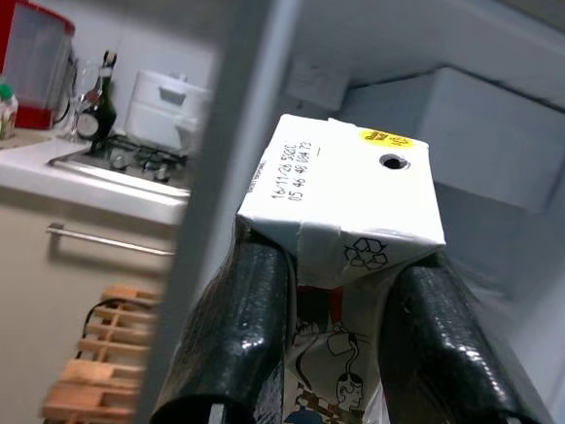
For a two-finger grasp, how wide is the small white carton @ (x=341, y=194)?
3.7 cm

Estimate depth: the small white carton @ (x=341, y=194).
7.6 cm, roughly.

